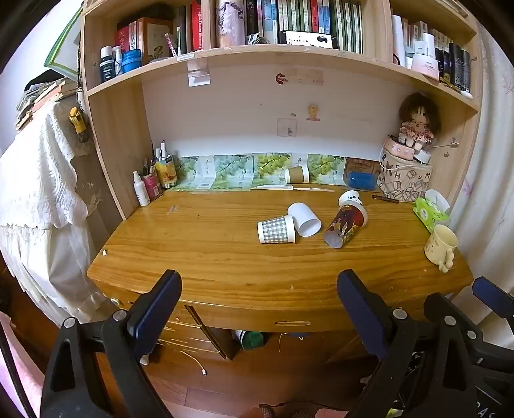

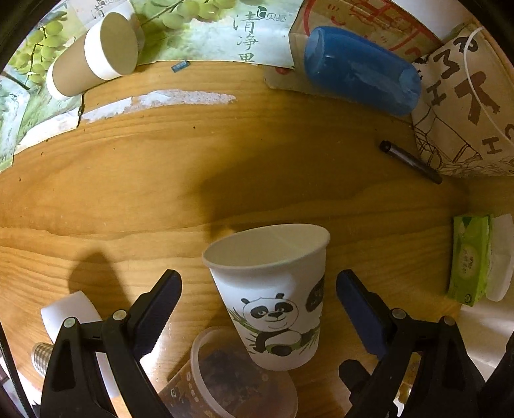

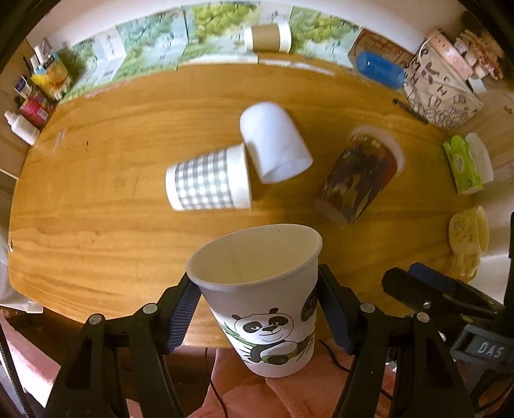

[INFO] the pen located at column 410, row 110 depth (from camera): 33 cm
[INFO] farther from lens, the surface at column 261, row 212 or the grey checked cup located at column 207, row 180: the surface at column 261, row 212
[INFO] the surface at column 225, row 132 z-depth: 27 cm
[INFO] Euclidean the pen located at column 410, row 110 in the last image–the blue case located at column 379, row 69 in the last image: 12 cm
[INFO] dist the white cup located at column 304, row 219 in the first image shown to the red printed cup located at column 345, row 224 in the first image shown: 10 cm
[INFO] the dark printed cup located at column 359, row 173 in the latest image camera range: 20 cm
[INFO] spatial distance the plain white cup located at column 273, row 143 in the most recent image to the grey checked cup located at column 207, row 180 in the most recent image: 8 cm
